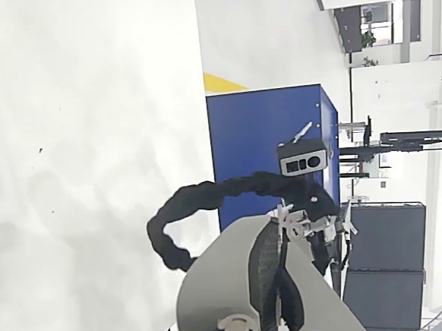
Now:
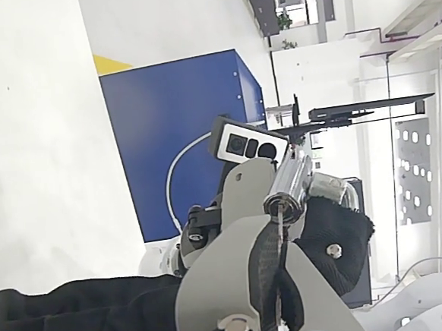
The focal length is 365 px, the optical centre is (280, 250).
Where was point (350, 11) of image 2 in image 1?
[437, 32]
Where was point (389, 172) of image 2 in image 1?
out of view
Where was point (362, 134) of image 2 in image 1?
[433, 160]
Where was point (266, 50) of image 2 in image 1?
[346, 66]
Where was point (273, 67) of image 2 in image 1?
[351, 83]
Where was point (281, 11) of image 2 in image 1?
[366, 29]
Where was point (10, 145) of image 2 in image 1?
[143, 158]
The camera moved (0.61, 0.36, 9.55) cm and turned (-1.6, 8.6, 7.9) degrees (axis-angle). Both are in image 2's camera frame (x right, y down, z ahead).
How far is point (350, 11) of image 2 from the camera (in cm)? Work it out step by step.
Match in image 1: (437, 32)
Lens distortion: too large to triangulate
Depth by eye ≈ 662.4 cm
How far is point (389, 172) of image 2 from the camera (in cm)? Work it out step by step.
Match in image 1: out of view, so can't triangulate
Depth by eye ≈ 683.7 cm
